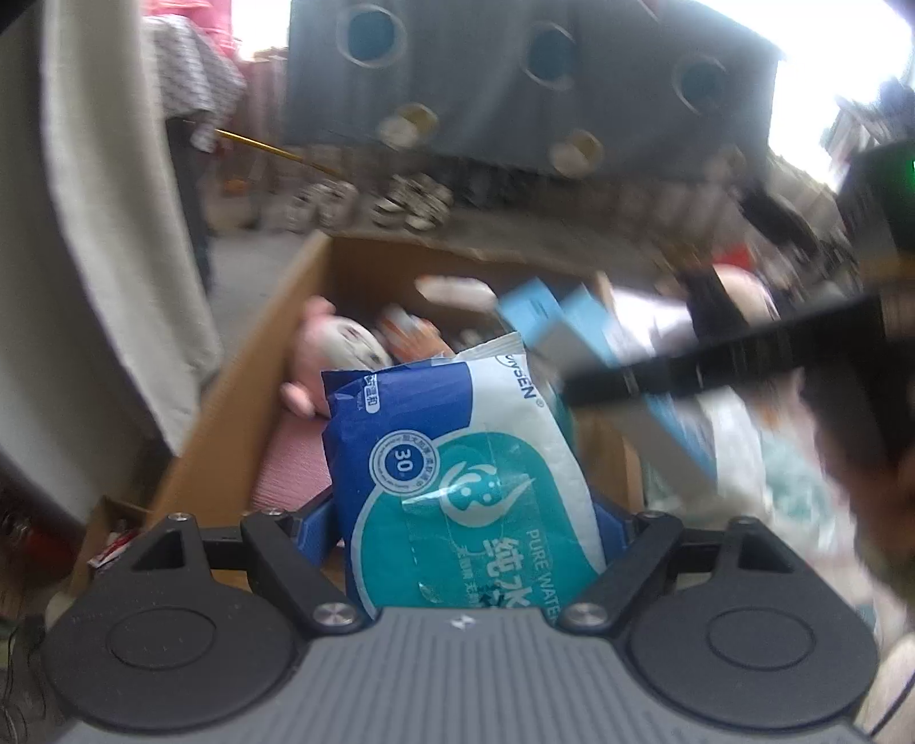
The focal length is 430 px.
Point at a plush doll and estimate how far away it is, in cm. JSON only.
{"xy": [325, 342], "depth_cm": 33.7}
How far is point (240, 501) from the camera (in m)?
0.284
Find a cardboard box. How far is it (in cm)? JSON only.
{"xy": [363, 274], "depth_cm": 42.9}
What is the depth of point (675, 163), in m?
1.247
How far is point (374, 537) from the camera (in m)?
0.112
